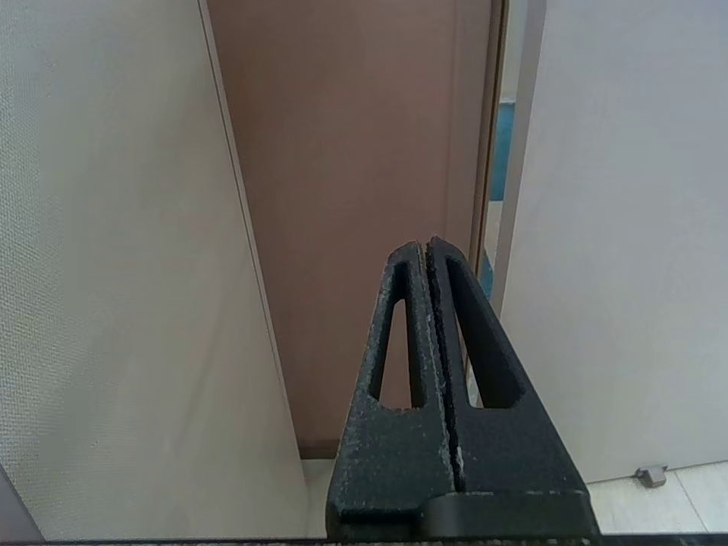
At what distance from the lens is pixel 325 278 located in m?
0.746

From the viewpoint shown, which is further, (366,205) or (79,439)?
(366,205)

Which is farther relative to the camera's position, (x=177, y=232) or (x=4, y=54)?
(x=177, y=232)

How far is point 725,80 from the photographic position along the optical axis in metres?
0.454

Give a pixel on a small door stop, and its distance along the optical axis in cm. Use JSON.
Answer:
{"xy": [649, 475], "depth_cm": 80.9}

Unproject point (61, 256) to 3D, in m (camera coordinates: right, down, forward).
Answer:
(-0.143, -0.008, 0.240)

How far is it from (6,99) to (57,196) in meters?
0.046

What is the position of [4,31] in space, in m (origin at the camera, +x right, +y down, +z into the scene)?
(-0.147, -0.099, 0.209)

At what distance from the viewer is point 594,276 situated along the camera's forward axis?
22.76 inches

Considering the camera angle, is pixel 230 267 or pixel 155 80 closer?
pixel 155 80

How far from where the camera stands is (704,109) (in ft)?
1.535

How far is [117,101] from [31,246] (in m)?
0.118

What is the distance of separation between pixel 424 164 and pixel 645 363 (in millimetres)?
417

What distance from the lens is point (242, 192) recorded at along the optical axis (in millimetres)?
568

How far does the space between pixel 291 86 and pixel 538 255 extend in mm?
344

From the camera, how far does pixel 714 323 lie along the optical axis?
0.647 meters

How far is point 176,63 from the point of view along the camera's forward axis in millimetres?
388

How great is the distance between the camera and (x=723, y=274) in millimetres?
595
